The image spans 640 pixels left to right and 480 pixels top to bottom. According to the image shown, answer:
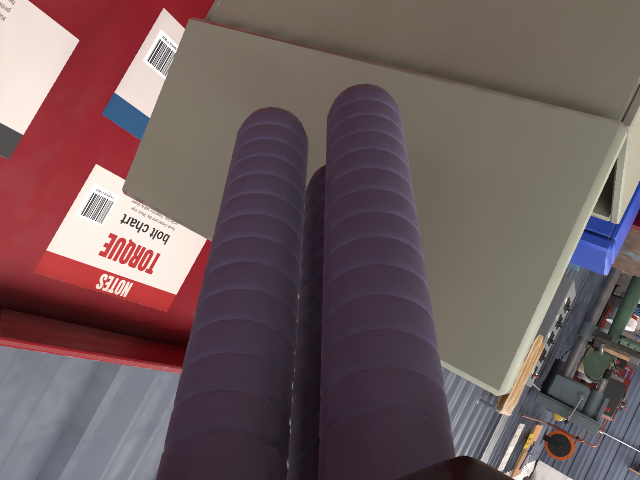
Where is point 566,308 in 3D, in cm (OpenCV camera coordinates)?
(159.5, 44.3, 359.8)

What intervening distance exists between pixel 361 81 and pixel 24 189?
12.55 inches

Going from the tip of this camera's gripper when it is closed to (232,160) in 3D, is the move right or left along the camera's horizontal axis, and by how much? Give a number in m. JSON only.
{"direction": "left", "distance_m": 0.020}

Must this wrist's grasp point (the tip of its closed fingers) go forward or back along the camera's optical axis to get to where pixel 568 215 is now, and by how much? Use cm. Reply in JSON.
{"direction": "forward", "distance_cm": 8.3}

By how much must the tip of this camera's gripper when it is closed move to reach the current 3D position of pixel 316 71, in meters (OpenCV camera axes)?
(-0.003, -0.063, 0.154)

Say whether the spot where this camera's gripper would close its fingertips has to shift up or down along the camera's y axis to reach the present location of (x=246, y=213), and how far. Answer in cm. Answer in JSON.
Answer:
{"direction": "down", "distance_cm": 2.1}

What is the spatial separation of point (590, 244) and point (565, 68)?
10.28 inches

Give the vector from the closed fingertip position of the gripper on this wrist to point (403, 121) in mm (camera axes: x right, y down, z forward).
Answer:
(38, -30, 125)

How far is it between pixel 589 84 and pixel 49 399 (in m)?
0.666

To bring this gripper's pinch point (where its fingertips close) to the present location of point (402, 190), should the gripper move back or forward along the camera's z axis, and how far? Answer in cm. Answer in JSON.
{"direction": "back", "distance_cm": 4.1}

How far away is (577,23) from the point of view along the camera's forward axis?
0.250 metres

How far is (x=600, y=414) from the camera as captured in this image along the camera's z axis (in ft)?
13.344

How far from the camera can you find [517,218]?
9.09 inches

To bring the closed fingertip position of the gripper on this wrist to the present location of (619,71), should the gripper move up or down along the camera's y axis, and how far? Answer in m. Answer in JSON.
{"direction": "up", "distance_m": 0.045}

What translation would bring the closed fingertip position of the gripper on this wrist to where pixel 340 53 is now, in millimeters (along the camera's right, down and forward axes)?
(9, -71, 151)

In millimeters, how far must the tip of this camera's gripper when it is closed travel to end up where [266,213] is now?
45

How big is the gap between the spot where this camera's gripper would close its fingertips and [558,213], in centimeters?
12.8

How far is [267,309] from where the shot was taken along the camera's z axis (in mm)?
85

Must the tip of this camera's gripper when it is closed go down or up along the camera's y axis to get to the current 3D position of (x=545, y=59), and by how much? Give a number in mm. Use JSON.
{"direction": "up", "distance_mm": 55}

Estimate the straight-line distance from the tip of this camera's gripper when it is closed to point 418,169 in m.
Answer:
0.125
